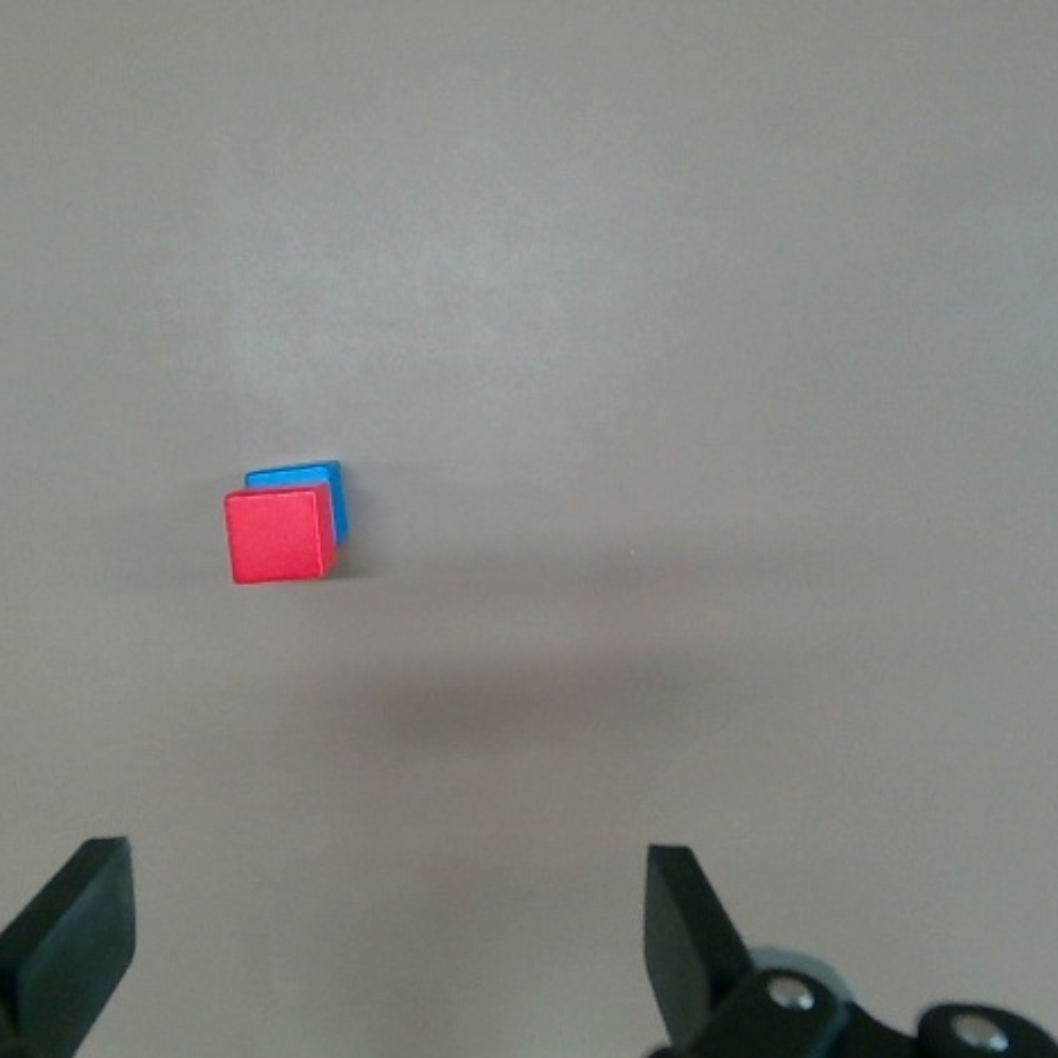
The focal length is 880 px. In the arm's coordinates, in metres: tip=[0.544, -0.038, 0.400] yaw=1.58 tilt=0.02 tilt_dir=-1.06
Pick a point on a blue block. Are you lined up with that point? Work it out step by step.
Blue block: at (305, 479)
Going straight down, the gripper lands at: (443, 559)
Error right in the picture ≈ -0.078 m
Error up in the picture ≈ 0.055 m
Picture right, in the arm's axes = (cos(yaw), sin(yaw)) = (cos(1.58), sin(1.58)) = (-0.009, 1.000)
Picture up, in the arm's axes = (-sin(yaw), cos(yaw)) = (-1.000, -0.009)
Move = error right × picture right + error up × picture up = -0.078 × (-0.009, 1.000) + 0.055 × (-1.000, -0.009) = (-0.054, -0.078) m
Goal = tip + move = (0.544, -0.038) + (-0.054, -0.078) = (0.490, -0.116) m
Length of the move = √((-0.054)² + (-0.078)²) = 0.095 m
Lined up (within 0.02 m)? 0.095 ≥ 0.02, so no
